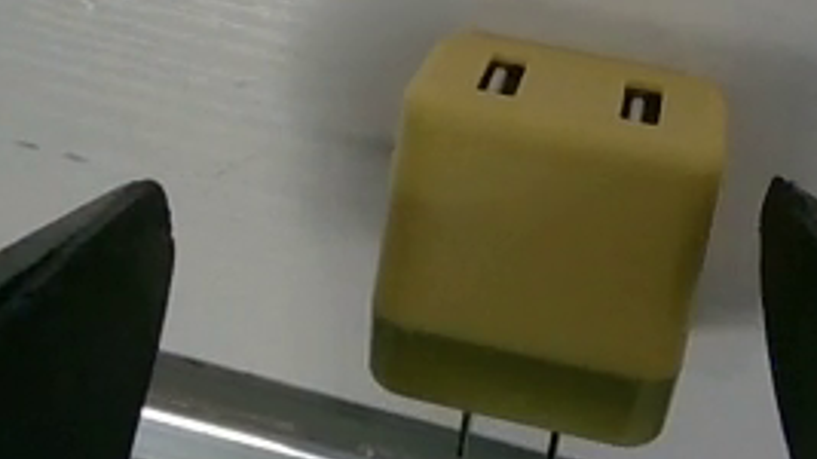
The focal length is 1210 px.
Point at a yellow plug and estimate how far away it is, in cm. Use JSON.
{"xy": [555, 185], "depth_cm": 14.4}
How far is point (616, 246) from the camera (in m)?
0.14
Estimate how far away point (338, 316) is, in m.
0.19
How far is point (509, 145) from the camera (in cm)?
14.3
